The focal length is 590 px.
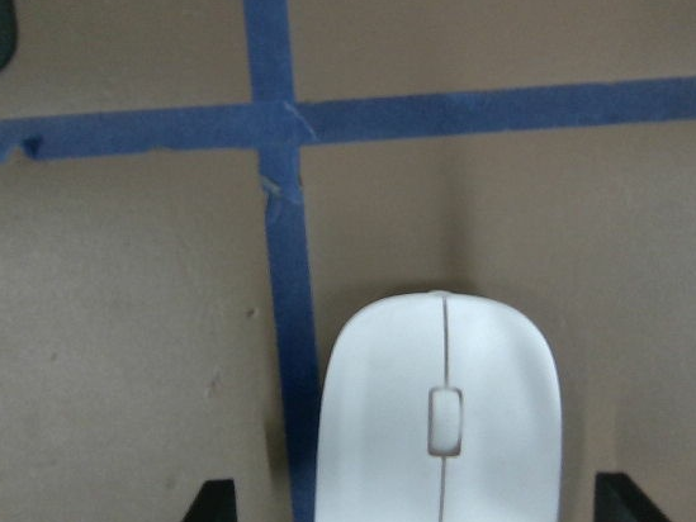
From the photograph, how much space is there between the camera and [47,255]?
148 mm

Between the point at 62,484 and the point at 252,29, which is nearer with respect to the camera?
the point at 252,29

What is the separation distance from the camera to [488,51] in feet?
0.46

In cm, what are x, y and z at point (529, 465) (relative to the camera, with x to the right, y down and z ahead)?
(4.4, 5.0, 14.1)

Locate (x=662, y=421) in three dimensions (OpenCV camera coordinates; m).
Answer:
(0.086, 0.044, 0.157)

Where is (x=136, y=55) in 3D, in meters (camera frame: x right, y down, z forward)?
(-0.049, -0.048, 0.139)

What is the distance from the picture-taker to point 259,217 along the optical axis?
0.15m

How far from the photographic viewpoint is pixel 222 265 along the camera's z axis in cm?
14.9

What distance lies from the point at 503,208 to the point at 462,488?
0.07 metres

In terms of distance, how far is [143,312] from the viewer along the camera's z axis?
151 millimetres

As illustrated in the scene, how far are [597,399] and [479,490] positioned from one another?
42 mm

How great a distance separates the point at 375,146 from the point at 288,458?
0.282 feet

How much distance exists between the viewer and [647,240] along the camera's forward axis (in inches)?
5.80

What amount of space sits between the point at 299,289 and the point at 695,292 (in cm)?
10.2

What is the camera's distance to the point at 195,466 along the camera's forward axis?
6.27 inches

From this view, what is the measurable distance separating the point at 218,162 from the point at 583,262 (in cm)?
9.4

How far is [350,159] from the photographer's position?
144 mm

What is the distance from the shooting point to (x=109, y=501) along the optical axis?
0.529ft

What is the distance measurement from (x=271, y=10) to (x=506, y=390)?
0.344ft

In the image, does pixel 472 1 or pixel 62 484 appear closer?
pixel 472 1
